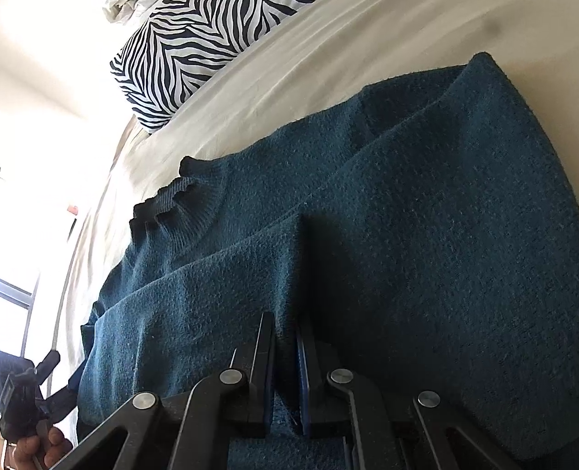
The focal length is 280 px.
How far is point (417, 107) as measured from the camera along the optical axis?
0.13m

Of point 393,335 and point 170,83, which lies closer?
point 393,335

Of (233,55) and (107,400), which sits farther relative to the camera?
(233,55)

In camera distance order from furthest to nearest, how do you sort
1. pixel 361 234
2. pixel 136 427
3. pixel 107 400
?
pixel 107 400, pixel 361 234, pixel 136 427

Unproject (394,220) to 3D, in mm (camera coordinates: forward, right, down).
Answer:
(113, 44, -7)

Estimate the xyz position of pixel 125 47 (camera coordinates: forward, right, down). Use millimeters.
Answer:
(555, -449, -528)

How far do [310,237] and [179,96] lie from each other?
623 mm

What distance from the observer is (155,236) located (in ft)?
0.89

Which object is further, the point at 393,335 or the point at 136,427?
the point at 393,335

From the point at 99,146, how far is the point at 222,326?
2674 mm

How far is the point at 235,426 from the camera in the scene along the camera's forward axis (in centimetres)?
6.1

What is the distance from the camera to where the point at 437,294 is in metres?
0.09

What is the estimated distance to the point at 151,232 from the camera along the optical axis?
0.28 metres

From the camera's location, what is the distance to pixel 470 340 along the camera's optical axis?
7.7cm

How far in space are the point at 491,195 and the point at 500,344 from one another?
0.178 feet

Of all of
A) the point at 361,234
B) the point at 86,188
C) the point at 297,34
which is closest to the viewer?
the point at 361,234

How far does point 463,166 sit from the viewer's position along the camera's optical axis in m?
0.10

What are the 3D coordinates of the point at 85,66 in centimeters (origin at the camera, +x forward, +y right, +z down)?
(140.8, -150.4, -128.9)

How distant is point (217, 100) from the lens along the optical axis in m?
0.39

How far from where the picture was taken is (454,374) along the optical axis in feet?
0.25

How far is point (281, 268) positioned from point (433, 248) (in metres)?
0.07

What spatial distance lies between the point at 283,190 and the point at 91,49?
7.146ft

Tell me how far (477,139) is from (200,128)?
354mm
